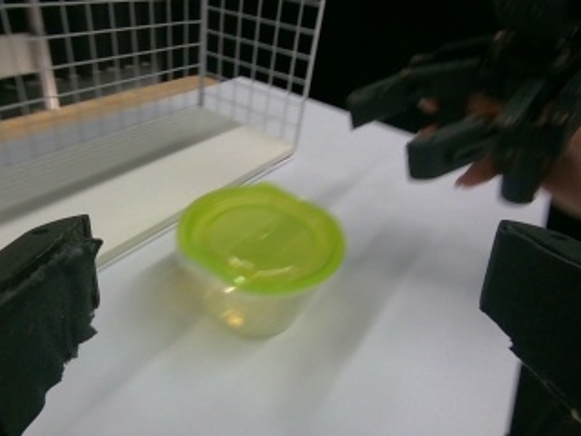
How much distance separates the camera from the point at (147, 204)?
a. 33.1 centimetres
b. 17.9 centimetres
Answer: a. 33.1 centimetres
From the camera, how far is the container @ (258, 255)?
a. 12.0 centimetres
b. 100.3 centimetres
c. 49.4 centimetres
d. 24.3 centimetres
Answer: d. 24.3 centimetres
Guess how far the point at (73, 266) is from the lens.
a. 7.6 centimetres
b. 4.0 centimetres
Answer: a. 7.6 centimetres
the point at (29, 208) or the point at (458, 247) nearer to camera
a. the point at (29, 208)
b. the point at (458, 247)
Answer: a. the point at (29, 208)
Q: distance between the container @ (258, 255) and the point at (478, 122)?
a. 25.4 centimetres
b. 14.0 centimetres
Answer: b. 14.0 centimetres
